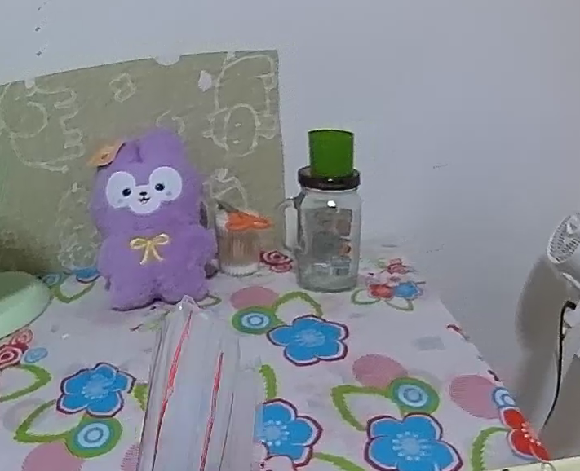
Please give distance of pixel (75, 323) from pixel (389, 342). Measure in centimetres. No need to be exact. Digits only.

35

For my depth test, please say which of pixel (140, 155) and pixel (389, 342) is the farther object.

pixel (140, 155)

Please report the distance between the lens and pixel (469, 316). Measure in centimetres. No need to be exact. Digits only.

84

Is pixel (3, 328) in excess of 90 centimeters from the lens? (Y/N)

N

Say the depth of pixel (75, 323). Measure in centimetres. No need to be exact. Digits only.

53

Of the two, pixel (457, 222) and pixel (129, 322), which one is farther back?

pixel (457, 222)

